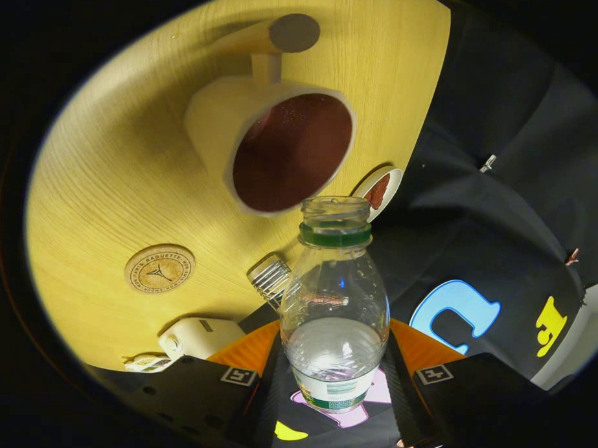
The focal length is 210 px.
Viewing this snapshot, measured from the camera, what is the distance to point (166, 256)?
215 mm

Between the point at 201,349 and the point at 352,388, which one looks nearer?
the point at 352,388

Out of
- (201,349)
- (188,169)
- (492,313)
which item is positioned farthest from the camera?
(492,313)

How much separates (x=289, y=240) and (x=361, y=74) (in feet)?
1.128

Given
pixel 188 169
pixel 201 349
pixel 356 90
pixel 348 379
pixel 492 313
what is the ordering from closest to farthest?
1. pixel 348 379
2. pixel 188 169
3. pixel 356 90
4. pixel 201 349
5. pixel 492 313

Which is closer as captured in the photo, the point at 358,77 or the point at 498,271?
the point at 358,77

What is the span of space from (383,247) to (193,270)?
0.554 meters

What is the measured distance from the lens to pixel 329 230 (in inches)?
3.46

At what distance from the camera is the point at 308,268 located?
9.6 cm

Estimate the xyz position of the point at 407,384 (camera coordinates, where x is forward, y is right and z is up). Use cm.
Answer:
(5.3, 4.0, -7.6)

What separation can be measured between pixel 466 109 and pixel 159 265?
1.053m

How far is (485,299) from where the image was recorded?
1.468ft

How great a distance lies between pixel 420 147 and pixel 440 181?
0.688ft

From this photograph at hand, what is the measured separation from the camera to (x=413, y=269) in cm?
57.0

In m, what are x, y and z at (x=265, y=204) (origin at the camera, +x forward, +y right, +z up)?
(0.114, -0.018, 0.012)

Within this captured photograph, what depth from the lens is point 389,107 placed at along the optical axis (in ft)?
0.936

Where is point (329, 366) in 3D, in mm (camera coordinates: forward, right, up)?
(86, 12, -86)

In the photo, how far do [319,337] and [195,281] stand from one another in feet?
0.853

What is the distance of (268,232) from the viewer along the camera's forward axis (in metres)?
0.342

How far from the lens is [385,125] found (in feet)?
1.065

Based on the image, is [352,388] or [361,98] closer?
[352,388]

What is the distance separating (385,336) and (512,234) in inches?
37.22

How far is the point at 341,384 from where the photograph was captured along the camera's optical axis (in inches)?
3.37
